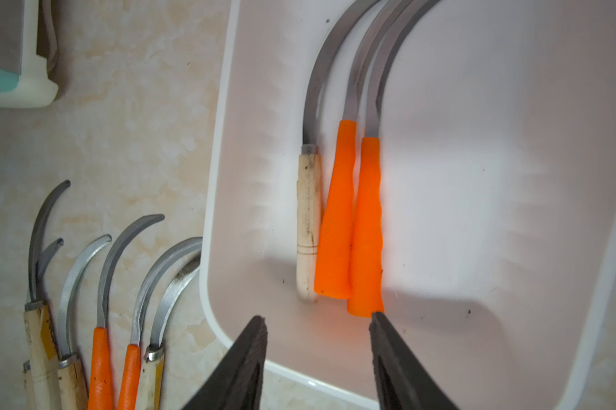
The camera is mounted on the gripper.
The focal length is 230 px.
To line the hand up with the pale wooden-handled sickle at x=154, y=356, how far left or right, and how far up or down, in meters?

left: 0.193; down: 0.184

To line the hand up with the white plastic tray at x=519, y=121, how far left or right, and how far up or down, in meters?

right: 0.157; up: 0.057

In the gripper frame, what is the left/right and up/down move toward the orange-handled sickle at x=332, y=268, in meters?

right: 0.010; down: 0.049

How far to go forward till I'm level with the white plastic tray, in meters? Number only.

0.127

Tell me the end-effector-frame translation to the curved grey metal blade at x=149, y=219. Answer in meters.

left: 0.204; down: 0.056; forward: 0.171

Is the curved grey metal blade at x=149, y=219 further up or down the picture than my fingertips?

up

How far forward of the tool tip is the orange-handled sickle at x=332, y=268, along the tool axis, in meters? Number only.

0.088

